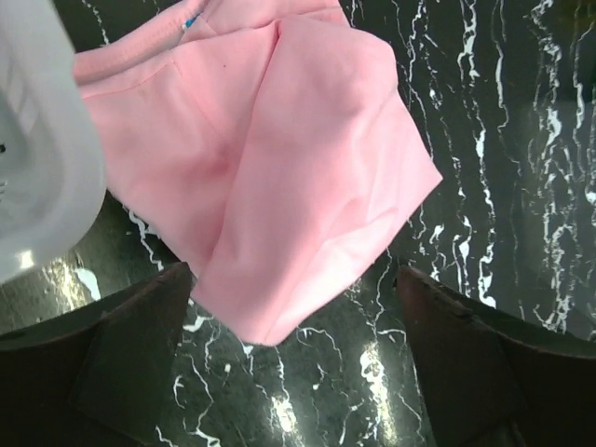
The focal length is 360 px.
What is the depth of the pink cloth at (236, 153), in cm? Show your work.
Actual span: about 18.1 cm
Opposite edges: (148, 222), (382, 41)
Span in pixels = sqrt((382 - 148)^2 + (222 - 41)^2) = 296 px
Distance = focal length * actual span / span in pixels = 360 * 18.1 / 296 = 22.0 cm
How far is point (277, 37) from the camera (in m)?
0.23
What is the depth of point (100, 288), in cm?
23.6
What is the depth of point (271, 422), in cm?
31.5
